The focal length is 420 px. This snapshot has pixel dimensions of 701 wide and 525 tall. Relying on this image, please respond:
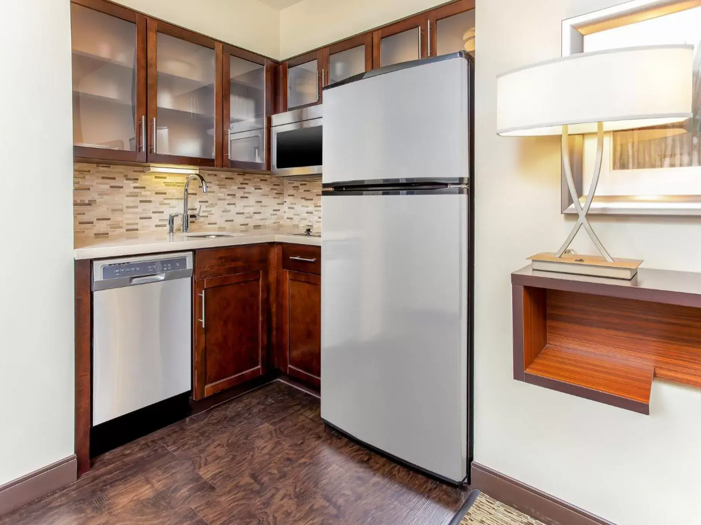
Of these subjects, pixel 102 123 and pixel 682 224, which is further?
pixel 102 123

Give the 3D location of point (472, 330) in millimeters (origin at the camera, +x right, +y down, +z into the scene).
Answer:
(488, 275, 1715)

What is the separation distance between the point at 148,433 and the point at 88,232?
1.15 metres

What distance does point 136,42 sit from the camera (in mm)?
2211

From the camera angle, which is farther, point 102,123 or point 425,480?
point 102,123

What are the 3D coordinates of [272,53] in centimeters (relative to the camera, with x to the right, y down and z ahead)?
(-56, -149, 302)

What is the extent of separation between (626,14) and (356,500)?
1.89 m

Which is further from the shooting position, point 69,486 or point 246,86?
point 246,86

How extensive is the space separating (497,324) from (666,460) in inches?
24.9

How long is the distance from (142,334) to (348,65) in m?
1.96

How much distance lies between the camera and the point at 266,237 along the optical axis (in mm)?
2575

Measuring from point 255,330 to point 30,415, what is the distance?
1177mm

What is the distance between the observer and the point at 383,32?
2446mm

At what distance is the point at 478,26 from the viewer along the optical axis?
1.63m

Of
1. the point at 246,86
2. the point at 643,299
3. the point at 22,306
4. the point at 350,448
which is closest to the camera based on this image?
the point at 643,299

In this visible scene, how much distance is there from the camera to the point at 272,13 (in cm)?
305

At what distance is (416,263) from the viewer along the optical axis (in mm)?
1748

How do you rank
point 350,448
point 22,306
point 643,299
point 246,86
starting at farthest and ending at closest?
point 246,86, point 350,448, point 22,306, point 643,299

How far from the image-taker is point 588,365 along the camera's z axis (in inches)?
53.1

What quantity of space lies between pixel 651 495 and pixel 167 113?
2731 mm

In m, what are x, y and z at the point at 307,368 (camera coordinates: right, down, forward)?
(-0.26, 0.64, 2.54)

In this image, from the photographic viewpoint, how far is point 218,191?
2999 millimetres

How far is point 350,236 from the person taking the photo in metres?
1.97
